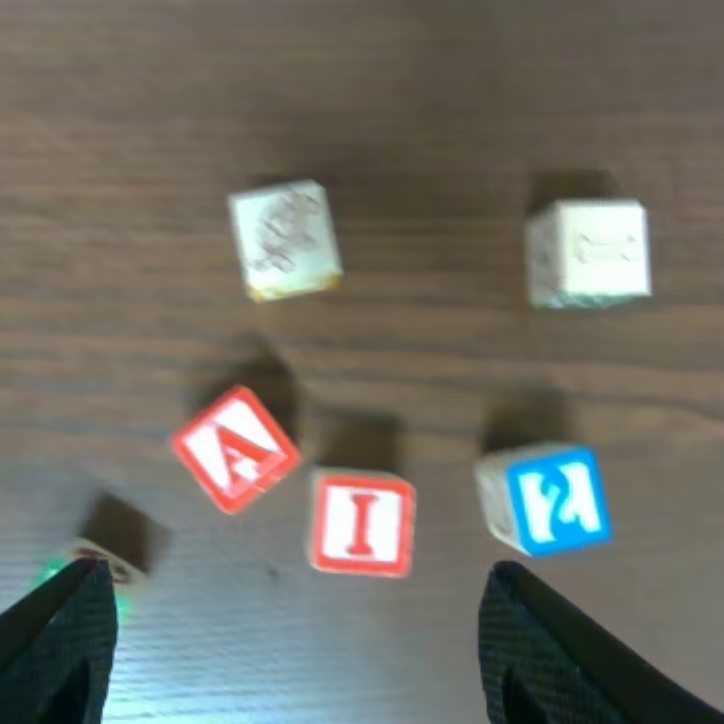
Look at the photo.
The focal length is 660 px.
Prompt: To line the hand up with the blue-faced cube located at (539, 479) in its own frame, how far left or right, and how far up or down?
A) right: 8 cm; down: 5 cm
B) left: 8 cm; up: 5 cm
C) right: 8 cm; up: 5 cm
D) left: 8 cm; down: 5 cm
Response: A

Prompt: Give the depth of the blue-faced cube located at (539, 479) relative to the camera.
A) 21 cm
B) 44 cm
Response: A

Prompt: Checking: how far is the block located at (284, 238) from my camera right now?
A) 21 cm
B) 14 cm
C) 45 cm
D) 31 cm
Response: A

